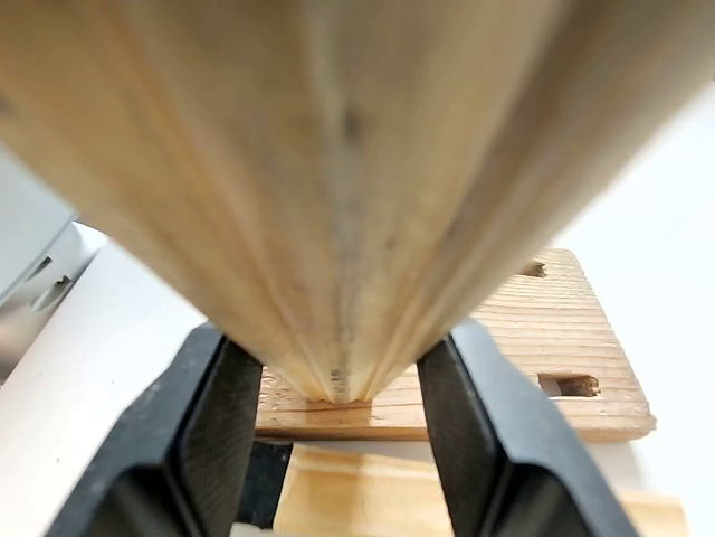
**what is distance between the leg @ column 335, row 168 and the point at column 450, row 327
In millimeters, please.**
43

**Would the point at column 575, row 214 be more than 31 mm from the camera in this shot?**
Yes.

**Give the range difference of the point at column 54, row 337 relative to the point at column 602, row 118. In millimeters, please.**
153

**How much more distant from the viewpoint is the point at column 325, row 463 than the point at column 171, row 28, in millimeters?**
86

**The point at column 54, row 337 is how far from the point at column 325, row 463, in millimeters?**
178

